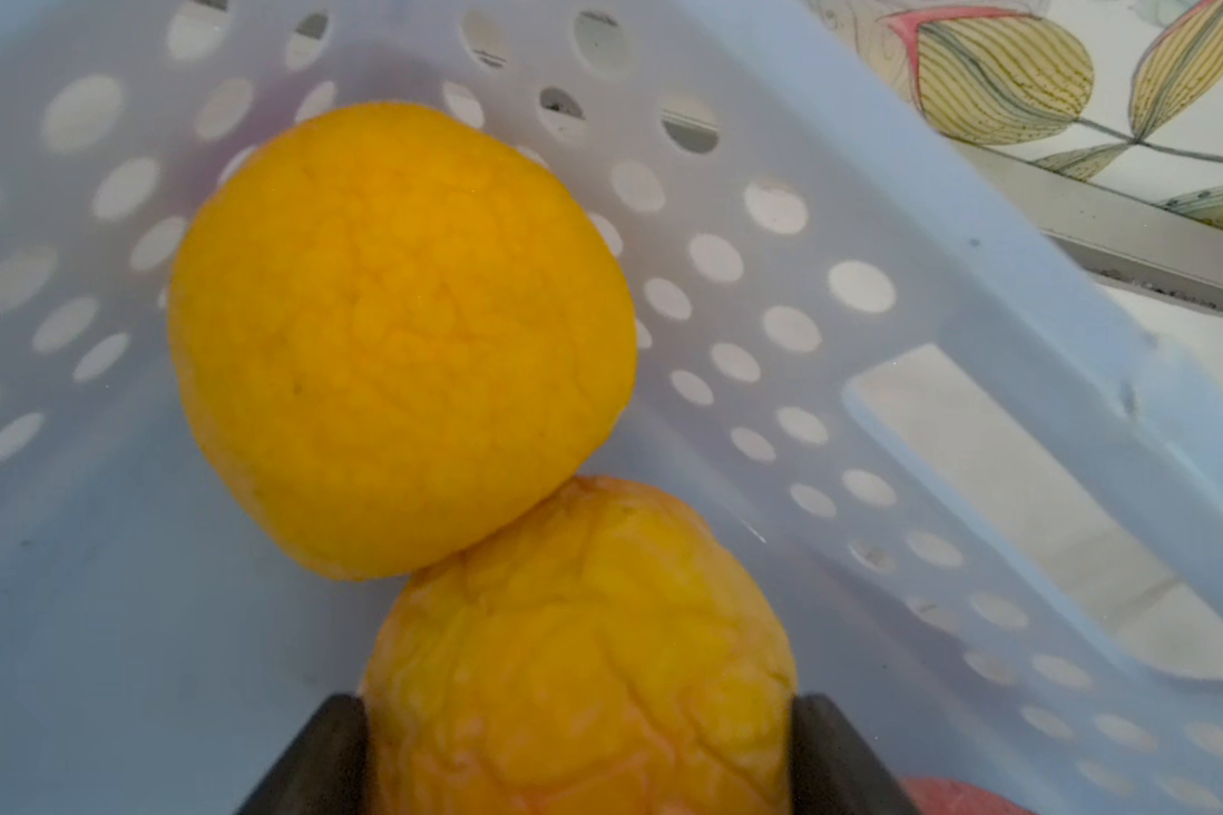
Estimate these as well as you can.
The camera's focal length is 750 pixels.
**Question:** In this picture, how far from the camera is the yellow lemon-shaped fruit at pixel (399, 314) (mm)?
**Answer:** 83

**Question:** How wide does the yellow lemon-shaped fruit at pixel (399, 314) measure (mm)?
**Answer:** 53

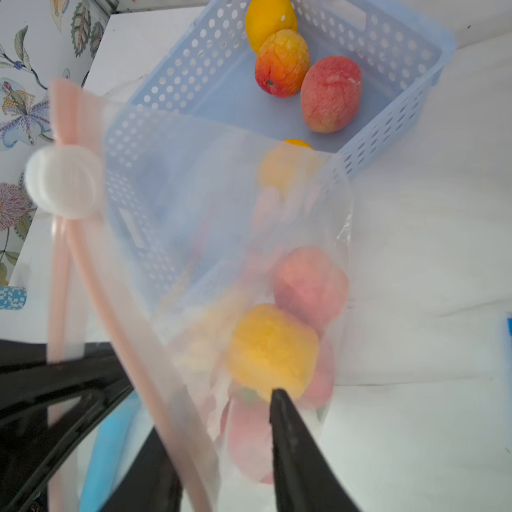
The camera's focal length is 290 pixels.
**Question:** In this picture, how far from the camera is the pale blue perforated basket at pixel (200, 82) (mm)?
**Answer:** 396

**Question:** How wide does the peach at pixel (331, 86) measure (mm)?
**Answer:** 57

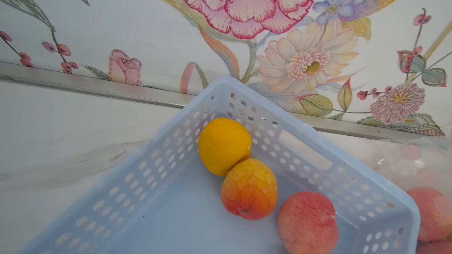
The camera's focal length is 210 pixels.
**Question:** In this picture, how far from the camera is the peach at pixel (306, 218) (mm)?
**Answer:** 213

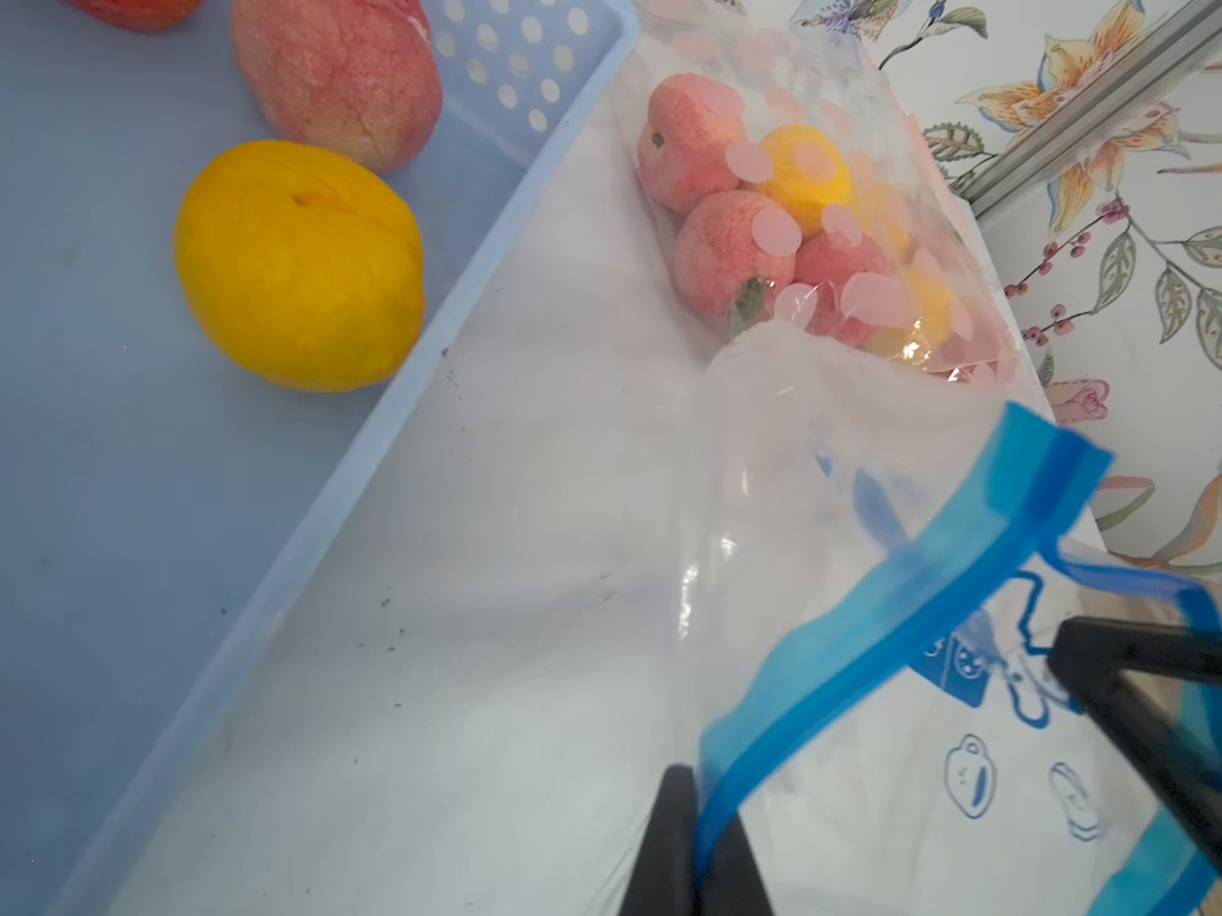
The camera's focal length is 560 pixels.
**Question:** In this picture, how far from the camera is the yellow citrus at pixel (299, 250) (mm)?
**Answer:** 146

